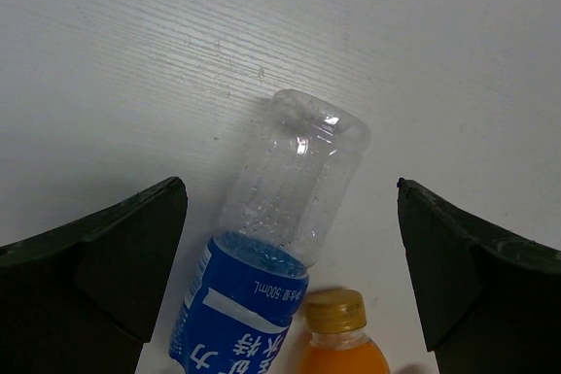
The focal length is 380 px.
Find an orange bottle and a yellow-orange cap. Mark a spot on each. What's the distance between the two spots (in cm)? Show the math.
Orange bottle: pixel (340, 349), depth ≈ 24.2 cm
Yellow-orange cap: pixel (333, 311), depth ≈ 24.5 cm
Offset in the image plane ≈ 2.4 cm
Depth offset = 24.5 − 24.2 = 0.3 cm
Distance = √(offset in the image plane² + depth offset²) = √(2.4² + 0.3²) = 2.4 cm
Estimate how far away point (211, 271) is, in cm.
20.2
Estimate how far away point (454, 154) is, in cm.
30.3
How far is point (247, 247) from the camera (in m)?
0.221
